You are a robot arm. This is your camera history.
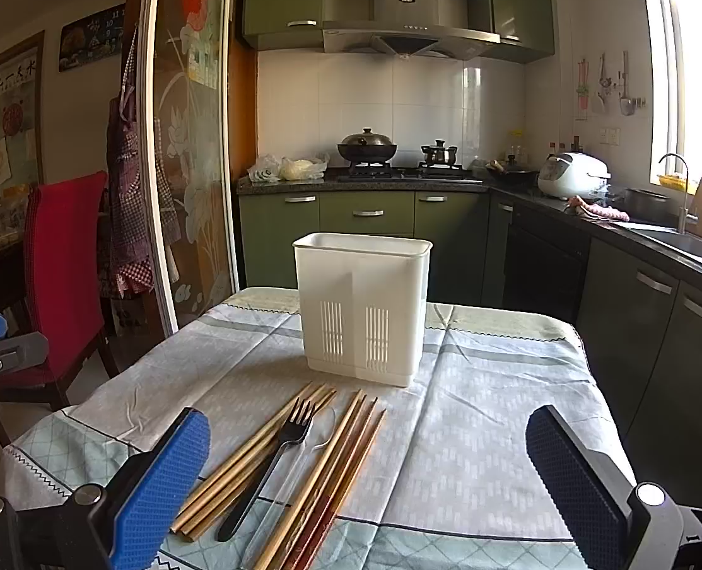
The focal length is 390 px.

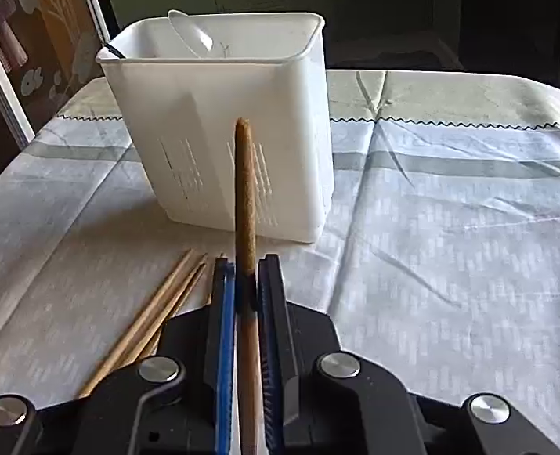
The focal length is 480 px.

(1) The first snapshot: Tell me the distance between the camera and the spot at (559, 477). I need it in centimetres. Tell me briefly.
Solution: Close to 8 centimeters.
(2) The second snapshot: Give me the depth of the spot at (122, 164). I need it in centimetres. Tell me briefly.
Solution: Roughly 45 centimeters from the viewpoint.
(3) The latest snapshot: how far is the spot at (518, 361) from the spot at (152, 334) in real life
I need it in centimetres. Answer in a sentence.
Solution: I get 24 centimeters.
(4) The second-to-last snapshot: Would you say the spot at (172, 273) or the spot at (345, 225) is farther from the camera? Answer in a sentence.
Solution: The spot at (345, 225) is more distant.
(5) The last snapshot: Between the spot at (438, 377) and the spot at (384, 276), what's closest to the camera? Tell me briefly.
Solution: Going with the spot at (438, 377).
